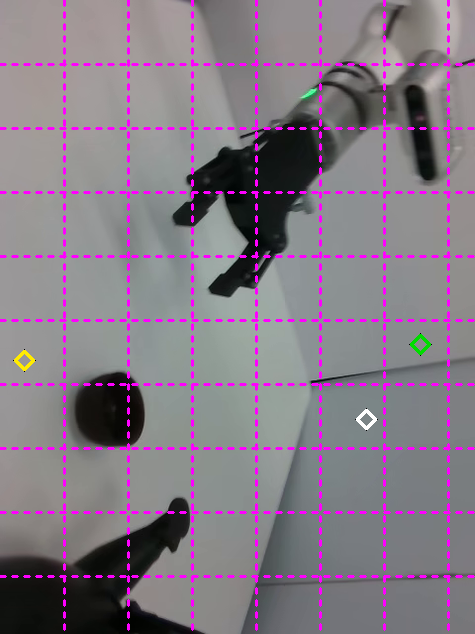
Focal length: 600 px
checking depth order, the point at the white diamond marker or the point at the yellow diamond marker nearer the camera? The point at the yellow diamond marker
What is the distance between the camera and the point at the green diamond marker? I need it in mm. 908 mm
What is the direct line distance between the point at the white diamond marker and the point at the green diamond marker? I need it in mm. 150 mm
